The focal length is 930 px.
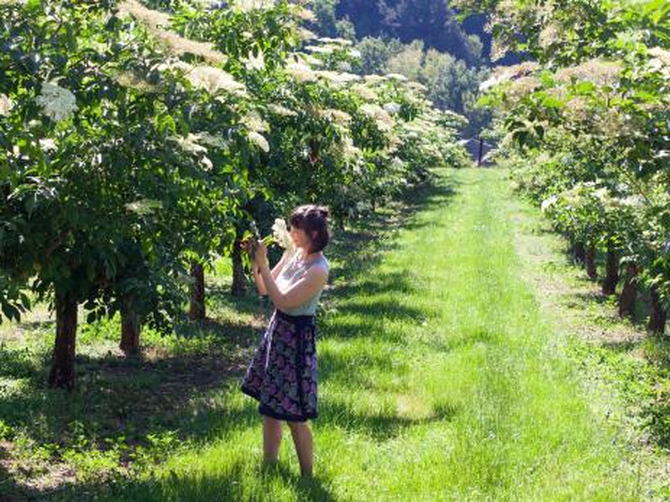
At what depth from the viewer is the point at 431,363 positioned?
33.9 ft

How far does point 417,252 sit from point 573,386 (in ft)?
44.2

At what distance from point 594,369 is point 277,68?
558cm

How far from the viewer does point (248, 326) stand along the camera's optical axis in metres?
13.2

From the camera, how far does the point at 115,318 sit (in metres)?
12.6

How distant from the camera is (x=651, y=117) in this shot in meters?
4.57

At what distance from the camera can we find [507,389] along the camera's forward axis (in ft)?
29.5

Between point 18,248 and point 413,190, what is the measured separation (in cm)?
4172

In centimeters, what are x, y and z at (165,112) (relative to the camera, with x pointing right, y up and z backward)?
(-104, 85, -565)

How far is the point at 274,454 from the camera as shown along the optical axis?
6.28 metres

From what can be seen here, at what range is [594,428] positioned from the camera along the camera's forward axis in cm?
781

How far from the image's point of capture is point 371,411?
8171 mm

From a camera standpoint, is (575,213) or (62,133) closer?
(62,133)

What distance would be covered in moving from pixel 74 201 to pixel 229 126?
1151 mm

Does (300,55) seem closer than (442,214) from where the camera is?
Yes

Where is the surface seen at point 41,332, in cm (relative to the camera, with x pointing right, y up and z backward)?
(-371, -102, -1159)

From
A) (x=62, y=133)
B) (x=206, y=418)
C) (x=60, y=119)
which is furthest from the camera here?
(x=206, y=418)

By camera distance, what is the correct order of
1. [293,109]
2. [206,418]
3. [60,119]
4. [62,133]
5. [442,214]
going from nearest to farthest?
[60,119] → [62,133] → [206,418] → [293,109] → [442,214]

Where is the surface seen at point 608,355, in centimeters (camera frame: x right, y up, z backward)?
(339, -129, -1163)

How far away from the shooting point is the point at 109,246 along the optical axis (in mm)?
7007

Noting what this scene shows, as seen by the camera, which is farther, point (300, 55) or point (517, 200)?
point (517, 200)

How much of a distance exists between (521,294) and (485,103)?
11412 mm

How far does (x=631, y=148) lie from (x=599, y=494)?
8.43ft
